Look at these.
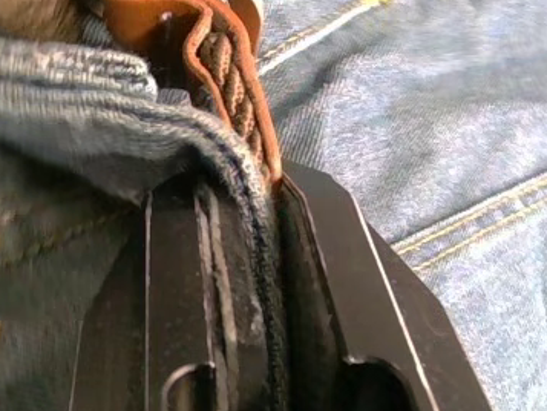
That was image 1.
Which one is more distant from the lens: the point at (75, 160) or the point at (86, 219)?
the point at (86, 219)
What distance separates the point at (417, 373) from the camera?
2.4 inches
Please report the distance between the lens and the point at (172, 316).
2.4 inches
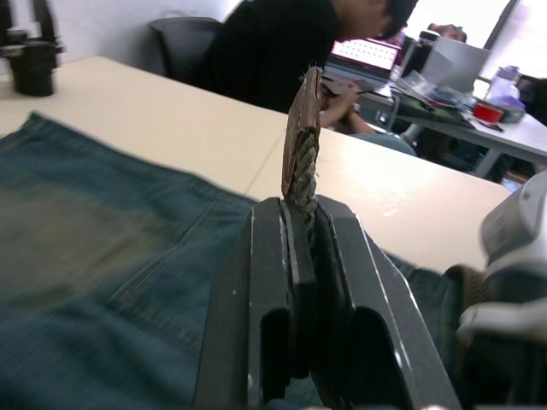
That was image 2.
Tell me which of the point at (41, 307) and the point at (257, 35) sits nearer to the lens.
the point at (41, 307)
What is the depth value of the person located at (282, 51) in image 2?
32.9 inches
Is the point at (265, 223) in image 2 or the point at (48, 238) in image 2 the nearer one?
the point at (265, 223) in image 2
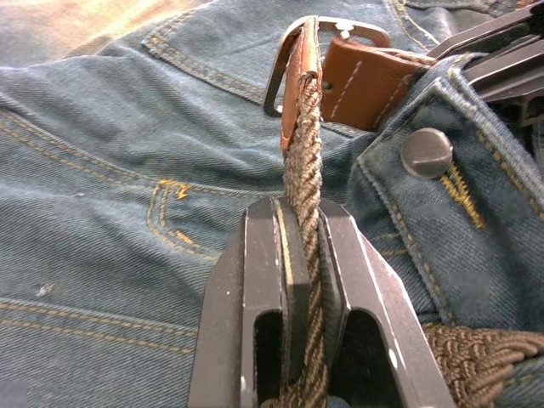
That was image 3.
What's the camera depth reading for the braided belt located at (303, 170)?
2.9 inches
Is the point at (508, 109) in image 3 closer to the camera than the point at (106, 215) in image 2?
yes
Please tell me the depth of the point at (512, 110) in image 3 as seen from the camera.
3.8 inches
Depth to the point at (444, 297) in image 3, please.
3.6 inches
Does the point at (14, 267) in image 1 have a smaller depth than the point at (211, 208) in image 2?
yes
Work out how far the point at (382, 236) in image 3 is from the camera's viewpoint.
4.5 inches
